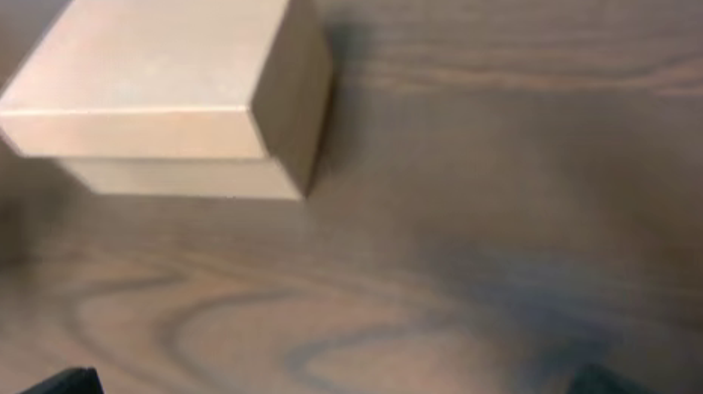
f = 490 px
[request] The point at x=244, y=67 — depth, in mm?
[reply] Around 294 millimeters.
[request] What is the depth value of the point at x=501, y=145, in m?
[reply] I'd say 0.359 meters.
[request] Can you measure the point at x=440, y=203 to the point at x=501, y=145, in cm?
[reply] 6.2 centimeters
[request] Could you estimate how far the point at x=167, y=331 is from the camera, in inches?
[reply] Depth: 13.3 inches.
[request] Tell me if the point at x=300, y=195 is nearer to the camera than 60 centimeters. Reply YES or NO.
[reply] YES
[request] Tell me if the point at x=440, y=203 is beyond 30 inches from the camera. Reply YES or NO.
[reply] NO
